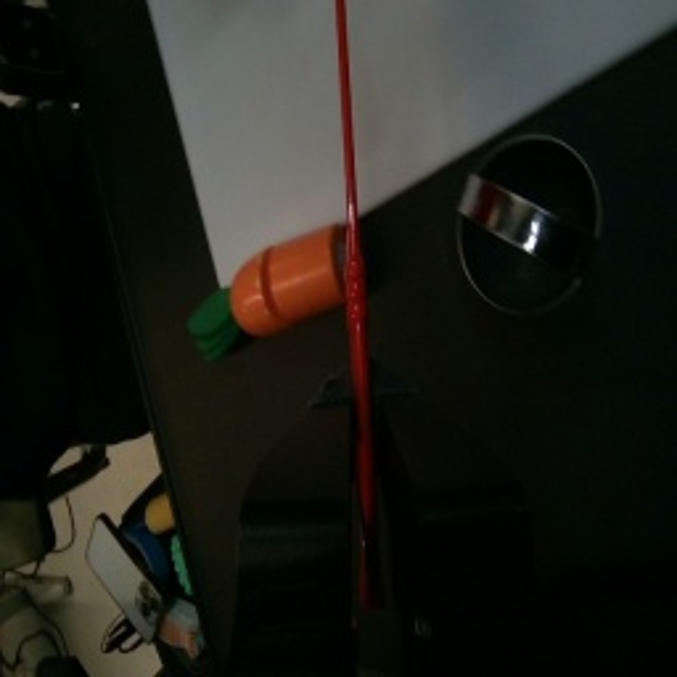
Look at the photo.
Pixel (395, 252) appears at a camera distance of 22.6 cm.
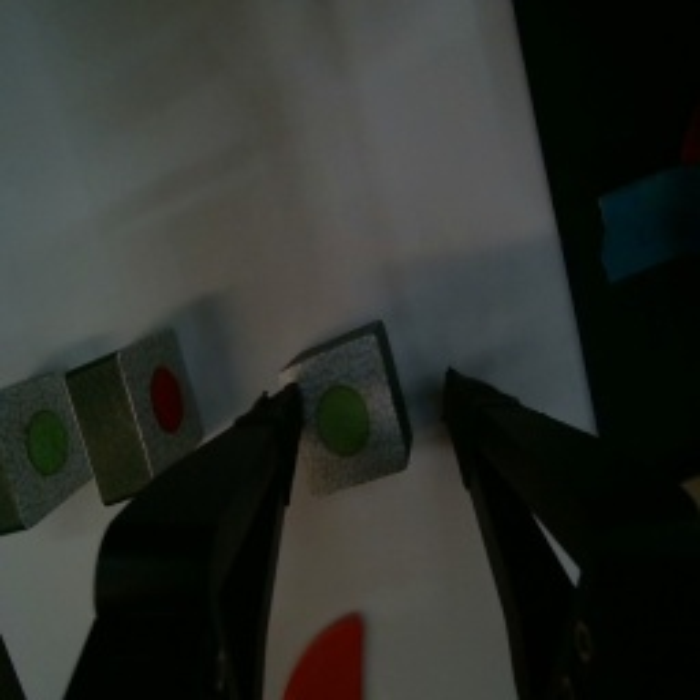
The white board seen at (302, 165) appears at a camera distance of 15.1 cm.
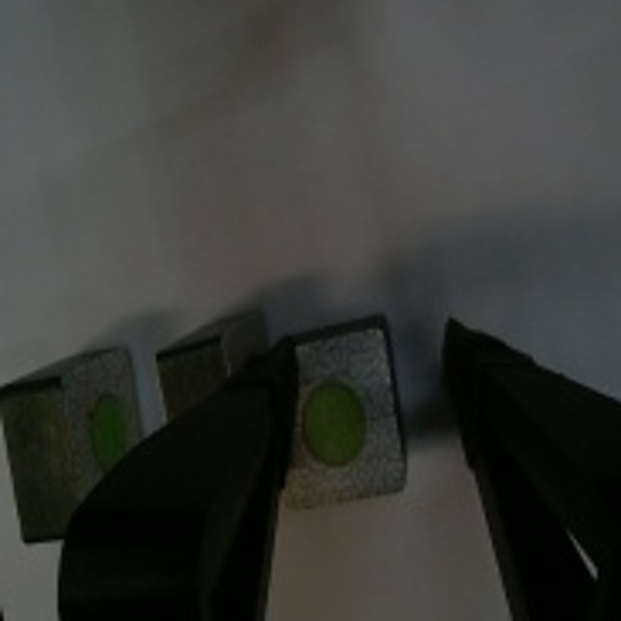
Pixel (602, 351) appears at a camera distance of 15.3 cm.
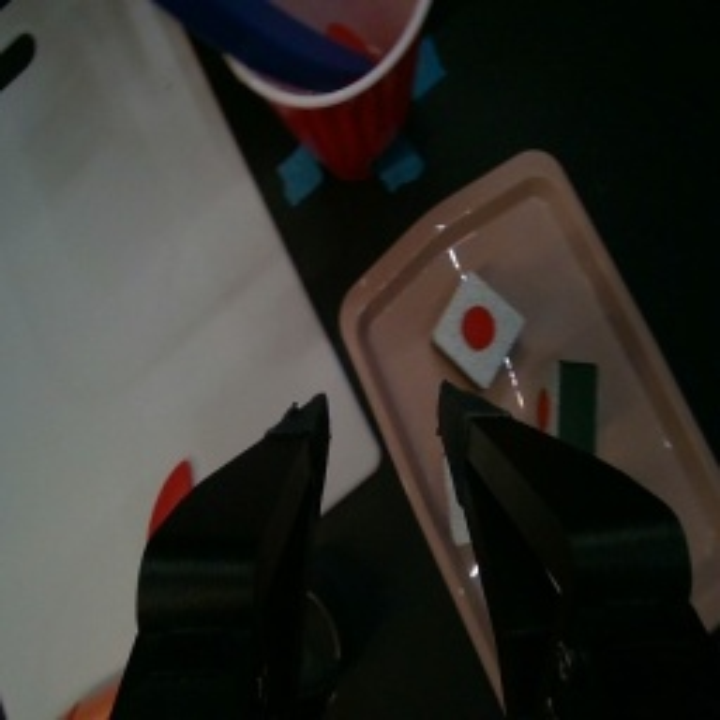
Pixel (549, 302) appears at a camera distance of 25.4 cm.
